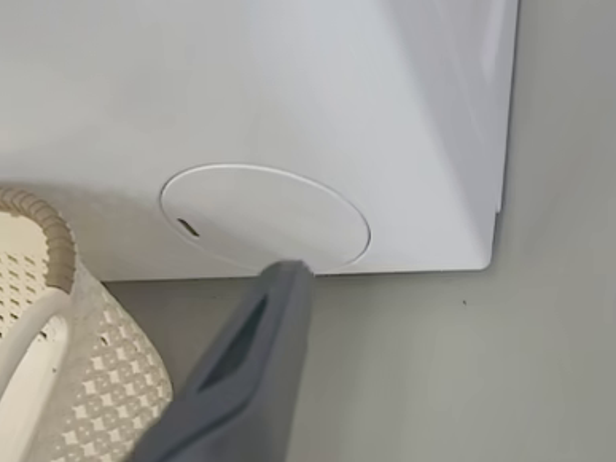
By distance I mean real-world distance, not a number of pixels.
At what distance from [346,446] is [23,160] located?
0.21 meters

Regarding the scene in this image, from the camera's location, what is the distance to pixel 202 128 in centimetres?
33.8

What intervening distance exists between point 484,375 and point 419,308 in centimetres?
5.4

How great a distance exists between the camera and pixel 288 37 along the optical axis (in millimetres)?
279

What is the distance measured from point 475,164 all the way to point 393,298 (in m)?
0.11

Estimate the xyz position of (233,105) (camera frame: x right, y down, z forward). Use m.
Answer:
(-0.029, -0.051, 0.322)

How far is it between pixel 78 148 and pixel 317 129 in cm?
11.6

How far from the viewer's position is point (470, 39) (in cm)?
36.4

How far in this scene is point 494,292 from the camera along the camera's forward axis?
1.372ft

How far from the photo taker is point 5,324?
1.680ft

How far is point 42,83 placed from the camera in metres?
0.33

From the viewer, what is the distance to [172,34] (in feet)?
0.96

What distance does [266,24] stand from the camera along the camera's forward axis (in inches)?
10.87

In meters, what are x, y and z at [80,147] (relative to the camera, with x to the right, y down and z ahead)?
(-0.100, -0.038, 0.370)

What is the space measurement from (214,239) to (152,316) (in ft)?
0.30

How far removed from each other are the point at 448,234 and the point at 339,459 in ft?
0.41

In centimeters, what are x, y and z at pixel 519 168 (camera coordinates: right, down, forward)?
(12.6, -3.7, 45.4)

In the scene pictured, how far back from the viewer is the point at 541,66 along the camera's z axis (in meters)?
0.49
